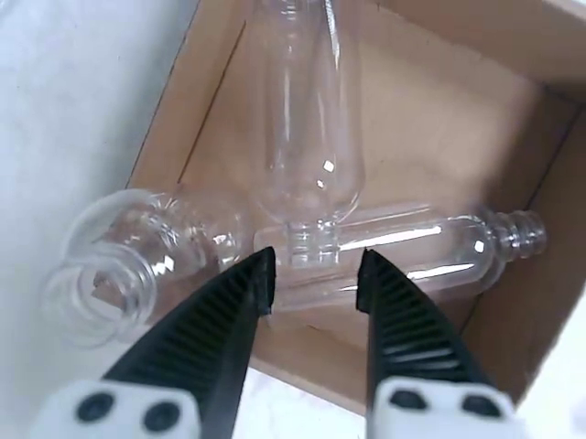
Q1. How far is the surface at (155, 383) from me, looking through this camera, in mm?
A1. It's about 82 mm away.

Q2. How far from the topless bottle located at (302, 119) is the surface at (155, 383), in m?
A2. Around 0.130 m.

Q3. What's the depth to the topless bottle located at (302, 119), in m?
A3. Maybe 0.183 m.

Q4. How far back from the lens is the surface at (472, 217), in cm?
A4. It's roughly 19.2 cm from the lens.

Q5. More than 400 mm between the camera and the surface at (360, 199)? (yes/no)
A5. No

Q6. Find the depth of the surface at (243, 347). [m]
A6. Looks like 0.108 m.

